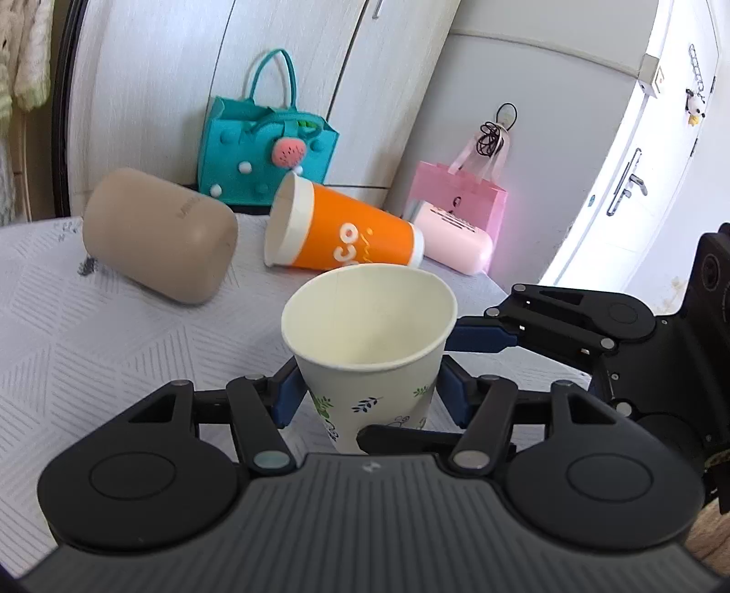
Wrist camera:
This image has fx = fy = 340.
(1) Should someone behind the camera, looking the same way, grab the pink bag at <475, 198> with their right or left hand to avoid reaching across their body?
Solution: Right
(2) Taking x to grow rightward, would the offset dx = x_object - x_centre for the pink bag at <475, 198> be positive or negative?
Solution: Positive
(3) Would the orange cup at <318, 227> take up less of the picture if it were relocated to the white paper cup at <366, 332>'s position?
Solution: No
